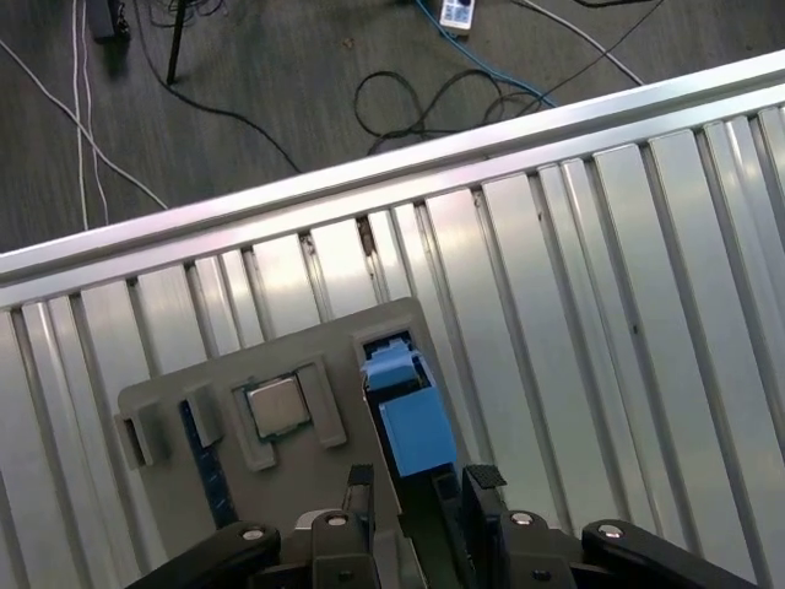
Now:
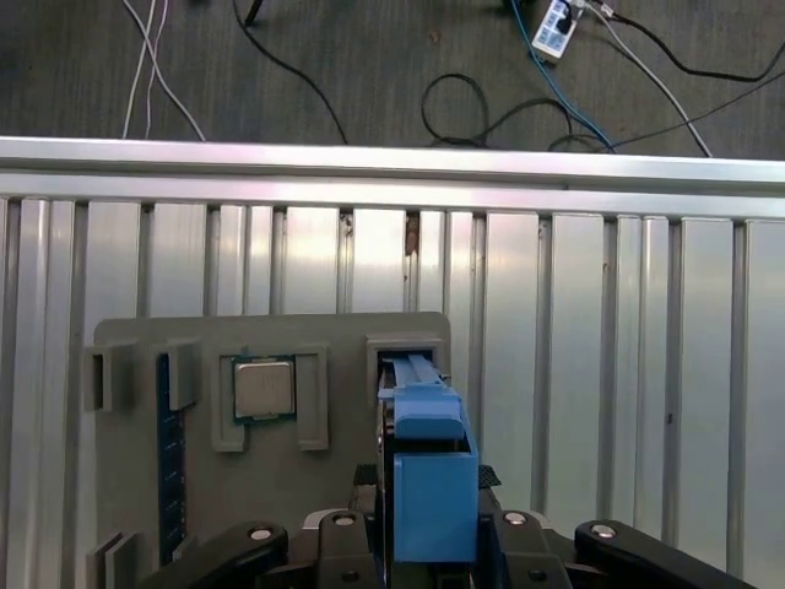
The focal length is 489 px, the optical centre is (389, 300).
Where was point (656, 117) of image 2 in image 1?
[575, 57]
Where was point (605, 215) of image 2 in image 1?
[527, 171]
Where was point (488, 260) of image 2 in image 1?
[438, 239]
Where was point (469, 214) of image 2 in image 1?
[410, 205]
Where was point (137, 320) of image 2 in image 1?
[153, 380]
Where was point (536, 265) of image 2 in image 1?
[481, 231]
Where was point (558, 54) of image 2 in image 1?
[467, 25]
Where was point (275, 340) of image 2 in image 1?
[275, 362]
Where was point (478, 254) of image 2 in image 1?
[429, 236]
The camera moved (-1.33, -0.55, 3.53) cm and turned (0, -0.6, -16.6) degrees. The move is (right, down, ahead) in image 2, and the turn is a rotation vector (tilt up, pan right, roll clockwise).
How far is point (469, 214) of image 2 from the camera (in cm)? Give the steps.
In image 1: (410, 205)
Lens distortion: small
Without the rotation = (410, 205) rotated by (0, 0.6, 16.6) degrees = (441, 216)
Parallax in x = 441 - 469 = -28 px
Pixels from centre = 441 - 389 = 52 px
Depth = (focal length * move right - pixels from centre * move ahead) / parallax = (489 * (-1.33) - 52 * 3.53) / (-28) = (-650.37 - 183.56) / (-28) = -833.93 / (-28) = 29.8 cm
